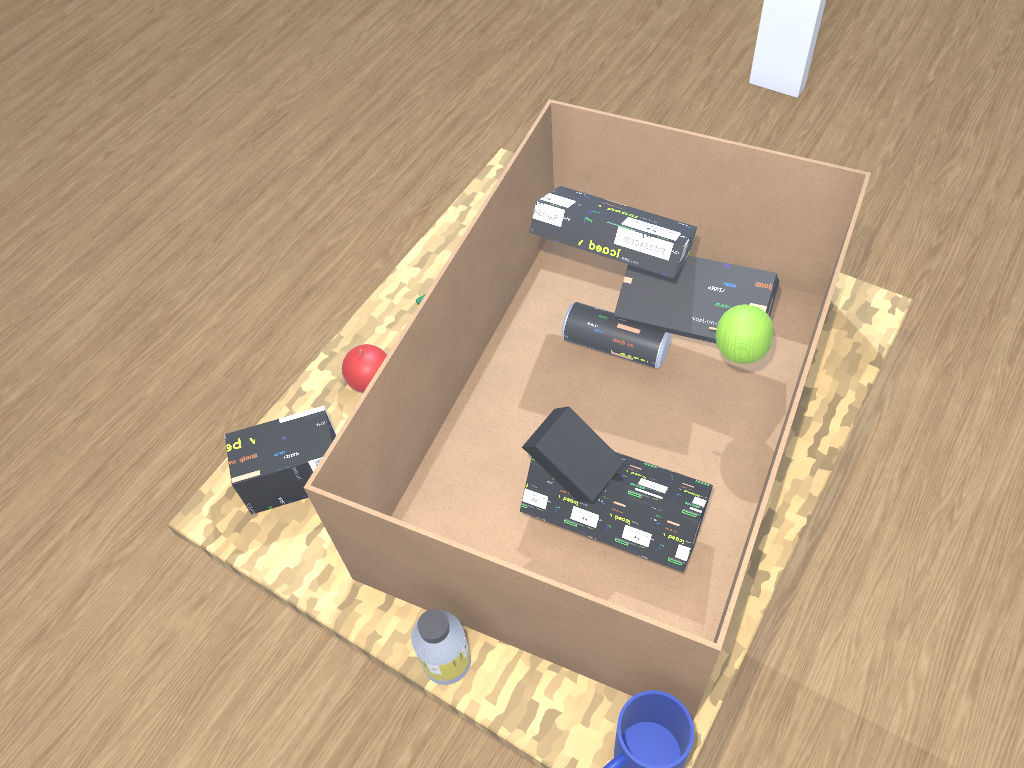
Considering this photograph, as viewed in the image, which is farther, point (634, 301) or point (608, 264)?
point (608, 264)

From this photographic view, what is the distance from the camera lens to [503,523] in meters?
1.045

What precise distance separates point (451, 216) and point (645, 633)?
76.6 cm

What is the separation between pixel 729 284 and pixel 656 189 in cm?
19.9

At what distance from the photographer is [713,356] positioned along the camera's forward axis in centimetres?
116.2

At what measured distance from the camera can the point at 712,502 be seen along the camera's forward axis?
1.044 metres

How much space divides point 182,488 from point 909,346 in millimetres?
1861

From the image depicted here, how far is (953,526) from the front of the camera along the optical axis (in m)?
2.011

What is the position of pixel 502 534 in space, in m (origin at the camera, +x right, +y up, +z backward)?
(-0.011, -0.174, -1.037)

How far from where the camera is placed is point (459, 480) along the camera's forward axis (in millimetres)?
1081

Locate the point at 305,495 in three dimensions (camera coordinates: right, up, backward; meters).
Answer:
(-0.248, -0.134, -1.078)

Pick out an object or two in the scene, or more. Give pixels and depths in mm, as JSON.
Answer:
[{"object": "can", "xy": [614, 335], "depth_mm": 1132}, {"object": "bottle", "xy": [441, 647], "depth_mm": 877}]

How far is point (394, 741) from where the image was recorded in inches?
71.77

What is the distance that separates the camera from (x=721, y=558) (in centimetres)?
100.4

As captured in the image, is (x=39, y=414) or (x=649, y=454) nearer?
(x=649, y=454)

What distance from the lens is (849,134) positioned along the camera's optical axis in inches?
108.76

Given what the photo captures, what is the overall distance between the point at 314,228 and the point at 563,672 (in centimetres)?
200.1

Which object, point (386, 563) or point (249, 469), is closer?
point (386, 563)
